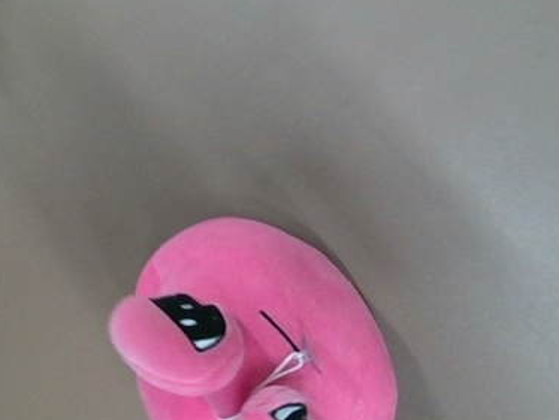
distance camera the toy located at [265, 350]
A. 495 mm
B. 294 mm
B
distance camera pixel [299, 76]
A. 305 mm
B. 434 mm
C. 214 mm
B
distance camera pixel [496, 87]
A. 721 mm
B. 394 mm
B
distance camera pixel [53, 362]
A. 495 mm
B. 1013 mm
A
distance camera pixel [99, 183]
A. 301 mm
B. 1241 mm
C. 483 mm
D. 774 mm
C
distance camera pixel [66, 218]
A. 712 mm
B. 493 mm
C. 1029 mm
B
